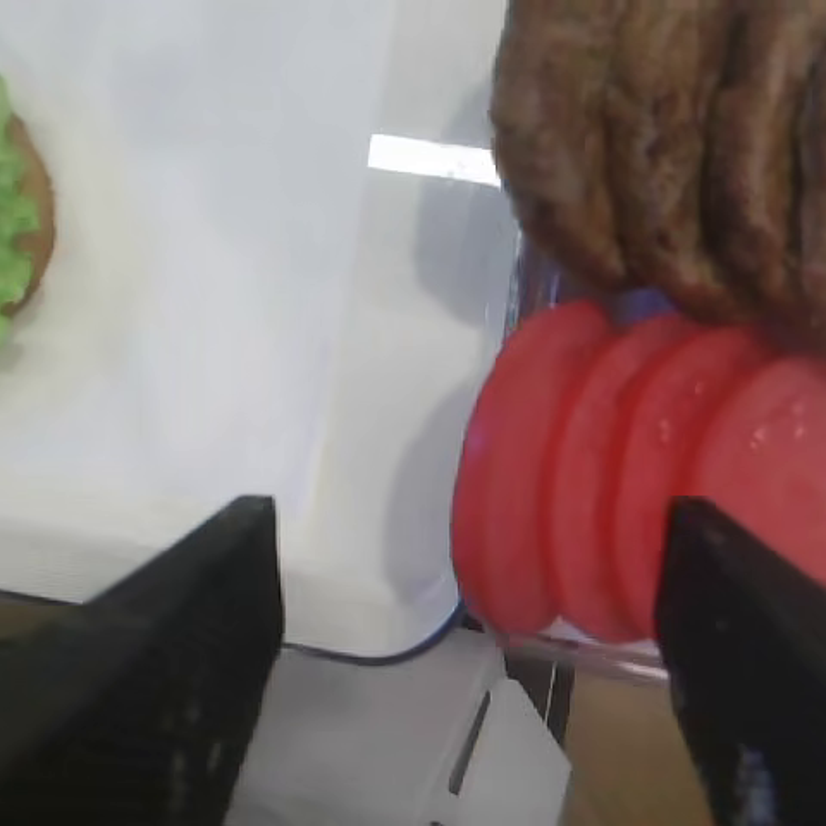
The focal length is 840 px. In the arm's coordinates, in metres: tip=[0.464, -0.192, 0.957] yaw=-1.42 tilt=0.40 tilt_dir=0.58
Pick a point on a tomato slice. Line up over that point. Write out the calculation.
Tomato slice: pixel (496, 498)
Where the gripper would land: (511, 504)
Offset right in the picture: about -0.003 m
Offset up in the picture: about 0.002 m
Picture right, in the arm's axes = (cos(yaw), sin(yaw)) = (cos(-1.42), sin(-1.42)) = (0.150, -0.989)
Picture up, in the arm's axes = (-sin(yaw), cos(yaw)) = (0.989, 0.150)
Move = offset right * picture right + offset up * picture up = -0.003 * (0.150, -0.989) + 0.002 * (0.989, 0.150) = (0.002, 0.003) m
New position = tip + move = (0.464, -0.192) + (0.002, 0.003) = (0.466, -0.189) m
Length of the move = sqrt(0.002^2 + 0.003^2) = 0.004 m
Already lined up (within 0.02 m)? 0.004 < 0.02, so yes
